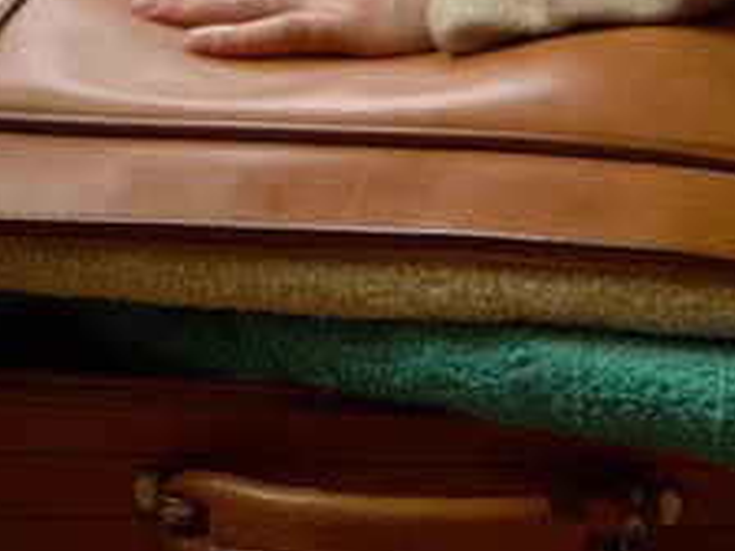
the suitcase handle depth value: 114.3 cm
